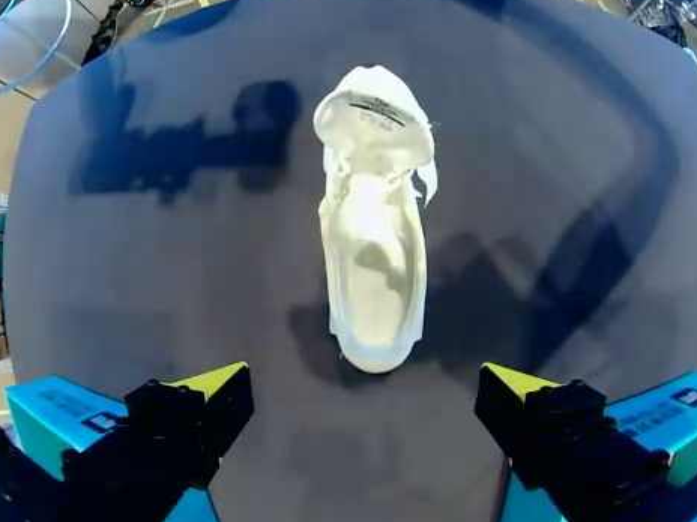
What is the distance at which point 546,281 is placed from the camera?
0.978 ft

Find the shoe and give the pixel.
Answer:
(374, 233)

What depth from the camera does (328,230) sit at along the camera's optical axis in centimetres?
22.1

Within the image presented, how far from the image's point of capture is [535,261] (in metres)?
0.301

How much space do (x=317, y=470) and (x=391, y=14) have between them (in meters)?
0.591

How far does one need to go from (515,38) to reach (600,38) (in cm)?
18.6

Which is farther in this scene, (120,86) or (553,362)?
(120,86)

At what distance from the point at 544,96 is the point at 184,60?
1.689 ft

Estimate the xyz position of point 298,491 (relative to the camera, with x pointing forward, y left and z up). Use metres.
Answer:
(0.321, 0.068, -0.291)

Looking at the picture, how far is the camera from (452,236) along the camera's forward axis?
313mm

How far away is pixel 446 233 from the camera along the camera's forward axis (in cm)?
31.4

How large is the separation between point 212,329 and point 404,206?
0.855ft

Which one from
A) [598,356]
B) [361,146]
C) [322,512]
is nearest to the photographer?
[361,146]

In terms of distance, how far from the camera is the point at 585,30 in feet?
0.966

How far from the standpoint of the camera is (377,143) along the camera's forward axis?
0.205 meters

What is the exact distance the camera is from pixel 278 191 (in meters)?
0.337

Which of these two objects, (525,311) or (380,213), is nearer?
(380,213)

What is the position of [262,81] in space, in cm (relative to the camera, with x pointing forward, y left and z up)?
(34.7, 11.3, 22.6)
